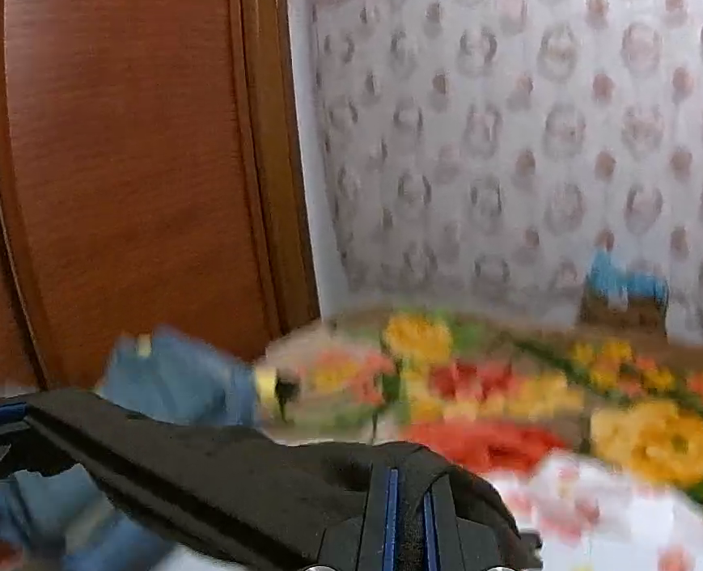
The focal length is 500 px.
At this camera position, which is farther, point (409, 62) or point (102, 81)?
point (409, 62)

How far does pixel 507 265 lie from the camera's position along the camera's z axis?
6.750 ft

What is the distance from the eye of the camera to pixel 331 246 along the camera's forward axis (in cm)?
250.7

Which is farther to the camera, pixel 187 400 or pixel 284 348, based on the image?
pixel 284 348

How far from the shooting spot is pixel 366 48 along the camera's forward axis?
6.800ft

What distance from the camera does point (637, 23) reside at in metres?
1.480

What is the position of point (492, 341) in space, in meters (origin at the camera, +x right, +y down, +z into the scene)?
(0.372, 0.146, 1.316)

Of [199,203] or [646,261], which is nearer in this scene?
[199,203]

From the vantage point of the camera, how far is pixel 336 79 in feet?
7.211

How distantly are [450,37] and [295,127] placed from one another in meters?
0.812

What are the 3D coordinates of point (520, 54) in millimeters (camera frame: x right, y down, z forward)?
(616, -912, 1753)

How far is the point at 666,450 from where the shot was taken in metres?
0.798

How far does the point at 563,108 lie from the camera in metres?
1.742

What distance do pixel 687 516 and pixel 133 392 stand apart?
0.545 m

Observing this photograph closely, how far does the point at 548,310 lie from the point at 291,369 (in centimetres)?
123.6

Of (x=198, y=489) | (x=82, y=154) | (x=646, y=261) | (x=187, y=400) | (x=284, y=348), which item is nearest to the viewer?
(x=198, y=489)

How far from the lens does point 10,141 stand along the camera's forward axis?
0.753 m

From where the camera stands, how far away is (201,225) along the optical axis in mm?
1211

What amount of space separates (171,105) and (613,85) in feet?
4.899

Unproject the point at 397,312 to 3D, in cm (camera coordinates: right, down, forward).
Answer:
(13.9, 8.2, 153.9)

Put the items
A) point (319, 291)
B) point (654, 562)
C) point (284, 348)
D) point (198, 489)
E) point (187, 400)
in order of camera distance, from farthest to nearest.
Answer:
point (319, 291) → point (284, 348) → point (187, 400) → point (654, 562) → point (198, 489)

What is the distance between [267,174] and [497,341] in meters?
0.781

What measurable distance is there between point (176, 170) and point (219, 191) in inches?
5.96
